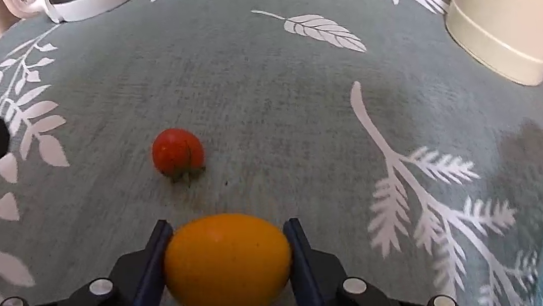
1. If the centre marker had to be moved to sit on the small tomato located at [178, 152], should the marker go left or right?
left
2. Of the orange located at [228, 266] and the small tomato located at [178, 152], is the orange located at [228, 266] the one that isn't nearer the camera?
no
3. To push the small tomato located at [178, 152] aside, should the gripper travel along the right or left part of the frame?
left
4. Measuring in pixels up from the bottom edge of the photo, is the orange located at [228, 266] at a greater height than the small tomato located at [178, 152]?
no
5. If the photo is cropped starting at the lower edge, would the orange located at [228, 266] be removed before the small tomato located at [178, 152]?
yes
